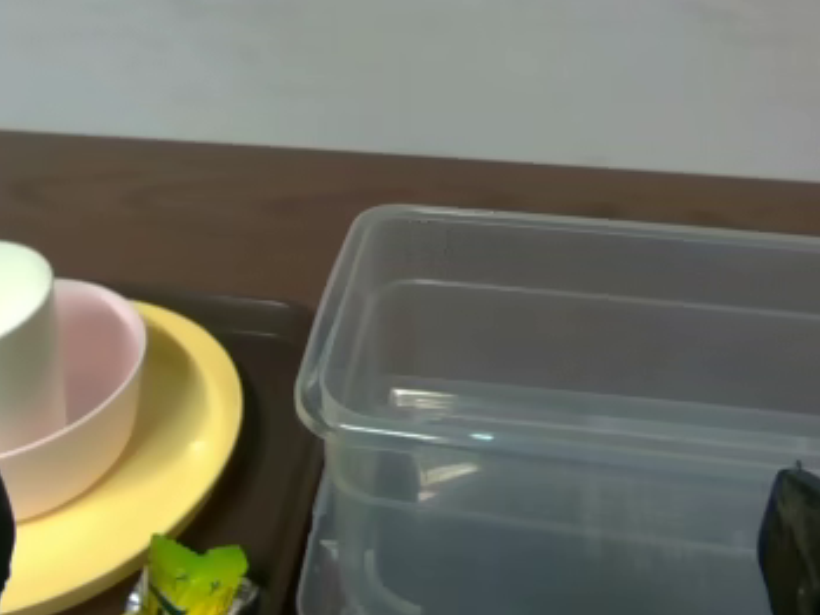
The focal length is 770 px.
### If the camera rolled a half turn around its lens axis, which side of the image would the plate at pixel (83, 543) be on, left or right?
Right

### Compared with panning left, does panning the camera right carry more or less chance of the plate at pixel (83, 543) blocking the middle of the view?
Less

